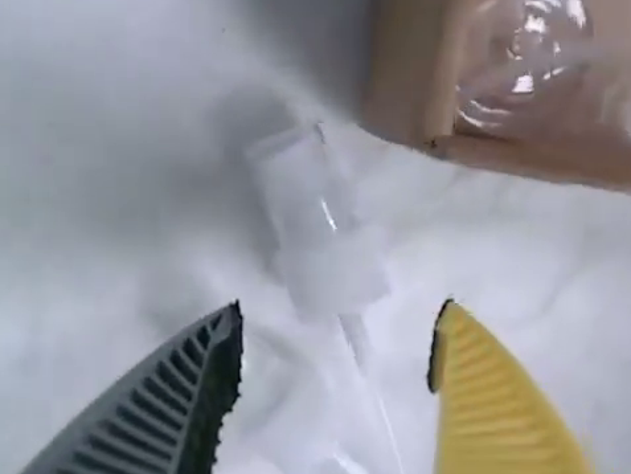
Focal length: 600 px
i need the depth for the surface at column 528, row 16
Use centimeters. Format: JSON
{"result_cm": 14.9}

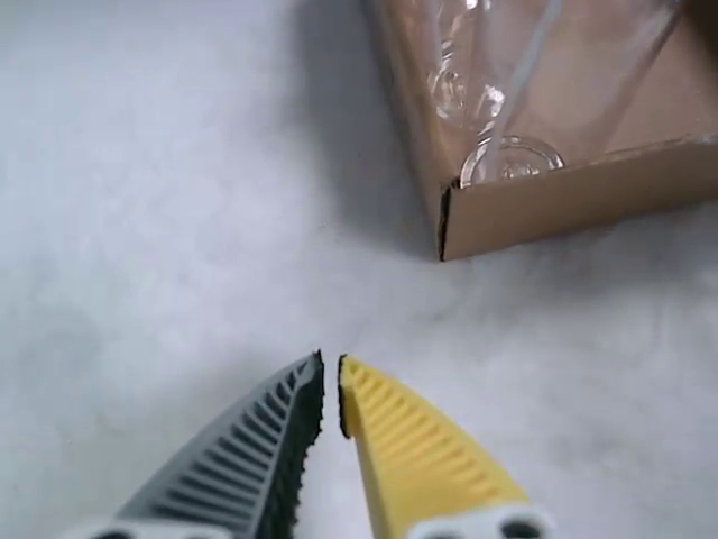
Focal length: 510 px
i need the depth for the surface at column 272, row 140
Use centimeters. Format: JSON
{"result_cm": 20.8}

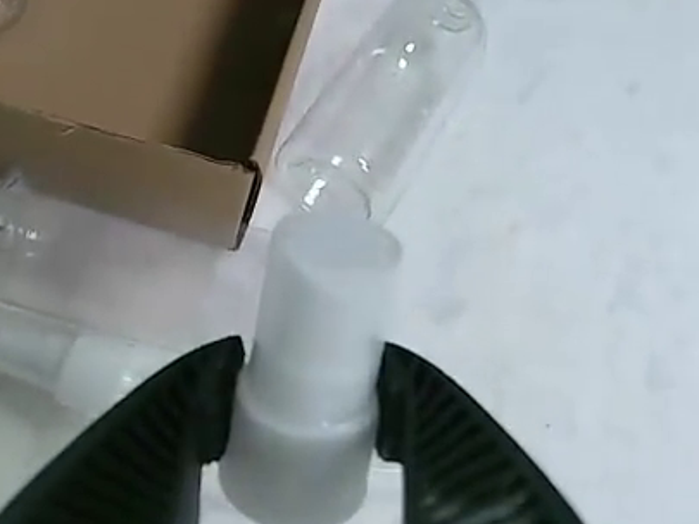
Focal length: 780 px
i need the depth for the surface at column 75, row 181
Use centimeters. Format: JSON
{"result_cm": 23.4}

